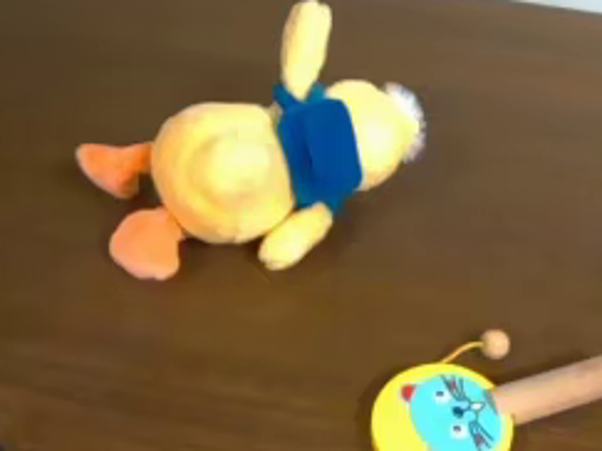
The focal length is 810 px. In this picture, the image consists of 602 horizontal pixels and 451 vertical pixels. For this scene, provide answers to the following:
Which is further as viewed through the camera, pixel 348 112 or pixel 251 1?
pixel 251 1

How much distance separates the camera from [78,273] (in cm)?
35.4

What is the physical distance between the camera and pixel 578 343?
0.324m

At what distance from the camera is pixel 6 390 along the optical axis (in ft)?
1.004

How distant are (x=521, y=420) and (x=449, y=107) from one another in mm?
226

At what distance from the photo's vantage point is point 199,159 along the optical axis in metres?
0.329

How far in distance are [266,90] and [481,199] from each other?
151mm

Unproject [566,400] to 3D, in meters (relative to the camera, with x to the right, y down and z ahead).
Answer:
(0.098, 0.064, 0.292)

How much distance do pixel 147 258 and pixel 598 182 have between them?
0.233m

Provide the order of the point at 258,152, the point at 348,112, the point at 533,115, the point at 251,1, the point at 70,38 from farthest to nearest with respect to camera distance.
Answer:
the point at 251,1, the point at 70,38, the point at 533,115, the point at 348,112, the point at 258,152

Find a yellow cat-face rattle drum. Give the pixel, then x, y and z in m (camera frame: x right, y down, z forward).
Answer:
(452, 422), at (0.054, 0.069, 0.282)

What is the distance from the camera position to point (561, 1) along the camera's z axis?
579 millimetres

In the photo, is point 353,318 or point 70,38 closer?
point 353,318

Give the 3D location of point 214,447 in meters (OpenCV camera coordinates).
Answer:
(-0.029, 0.076, 0.288)

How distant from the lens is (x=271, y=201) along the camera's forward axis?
0.339 meters

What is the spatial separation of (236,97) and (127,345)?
0.193 meters

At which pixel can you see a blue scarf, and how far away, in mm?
(320, 149), 345 mm

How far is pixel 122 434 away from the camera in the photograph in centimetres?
29.2

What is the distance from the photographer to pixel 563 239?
0.375 meters
